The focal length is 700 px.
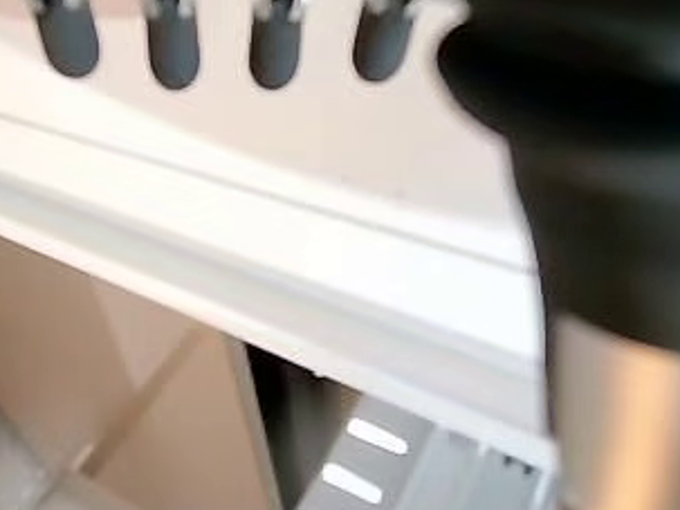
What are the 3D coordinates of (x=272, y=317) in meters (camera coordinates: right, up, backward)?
(-0.026, -0.024, -0.267)

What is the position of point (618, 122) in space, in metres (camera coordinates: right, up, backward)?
(0.021, 0.010, -0.057)

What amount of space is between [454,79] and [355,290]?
195 mm

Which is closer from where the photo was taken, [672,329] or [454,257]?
[672,329]

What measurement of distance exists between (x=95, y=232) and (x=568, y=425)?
281mm

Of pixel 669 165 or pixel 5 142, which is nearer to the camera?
pixel 669 165

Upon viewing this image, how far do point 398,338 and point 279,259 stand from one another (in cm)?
5.7

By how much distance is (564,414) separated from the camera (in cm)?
8.2

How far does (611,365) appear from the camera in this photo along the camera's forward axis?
0.072 metres

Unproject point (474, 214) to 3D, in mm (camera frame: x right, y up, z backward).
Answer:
(39, 12, -215)

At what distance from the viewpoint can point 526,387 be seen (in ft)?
0.782

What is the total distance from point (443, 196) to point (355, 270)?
0.052 meters

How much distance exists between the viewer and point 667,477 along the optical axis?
77mm

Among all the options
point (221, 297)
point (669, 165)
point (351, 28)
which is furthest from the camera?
point (221, 297)

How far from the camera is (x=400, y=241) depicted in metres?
0.237

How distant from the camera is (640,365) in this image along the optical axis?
7.0cm

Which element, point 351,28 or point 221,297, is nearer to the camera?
point 351,28

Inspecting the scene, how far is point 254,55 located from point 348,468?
0.221 metres

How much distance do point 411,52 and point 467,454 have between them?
0.651 ft

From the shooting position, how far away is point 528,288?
8.75 inches

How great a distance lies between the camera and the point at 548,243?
0.070 meters

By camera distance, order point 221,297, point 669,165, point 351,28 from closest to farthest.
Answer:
point 669,165 → point 351,28 → point 221,297

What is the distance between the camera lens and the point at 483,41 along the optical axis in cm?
6.6
